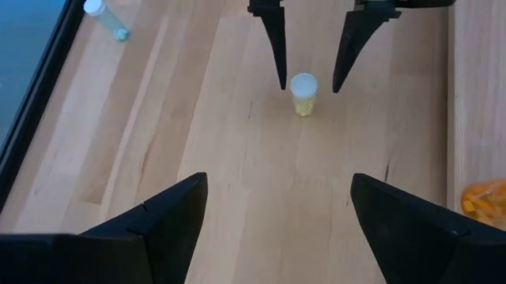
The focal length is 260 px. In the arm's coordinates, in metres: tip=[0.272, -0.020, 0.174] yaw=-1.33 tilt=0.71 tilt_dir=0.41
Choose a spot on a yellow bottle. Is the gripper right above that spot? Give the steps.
Yellow bottle: pixel (304, 94)
Going straight down, the gripper lands at: (289, 218)
Error right in the picture: about 0.021 m
Error up in the picture: about 0.112 m
Picture right, in the arm's axes = (cos(yaw), sin(yaw)) = (cos(-1.33), sin(-1.33)) = (0.238, -0.971)
Picture up, in the arm's axes = (-sin(yaw), cos(yaw)) = (0.971, 0.238)
Move = error right * picture right + error up * picture up = 0.021 * (0.238, -0.971) + 0.112 * (0.971, 0.238) = (0.114, 0.006) m
Goal = tip + move = (0.272, -0.020) + (0.114, 0.006) = (0.386, -0.014) m
Distance to move = sqrt(0.114^2 + 0.006^2) = 0.114 m
Lined up (within 0.02 m)? 0.114 >= 0.02, so no
